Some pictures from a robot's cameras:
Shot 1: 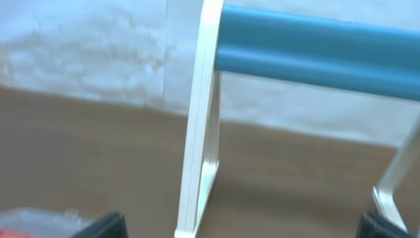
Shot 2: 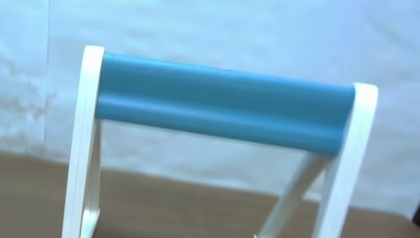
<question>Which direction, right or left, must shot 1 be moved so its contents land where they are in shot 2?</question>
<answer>Left.</answer>
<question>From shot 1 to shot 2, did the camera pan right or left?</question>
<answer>Right.</answer>
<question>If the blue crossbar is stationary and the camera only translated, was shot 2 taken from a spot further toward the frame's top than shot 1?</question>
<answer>Yes.</answer>
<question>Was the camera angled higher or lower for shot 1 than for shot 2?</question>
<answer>Lower.</answer>
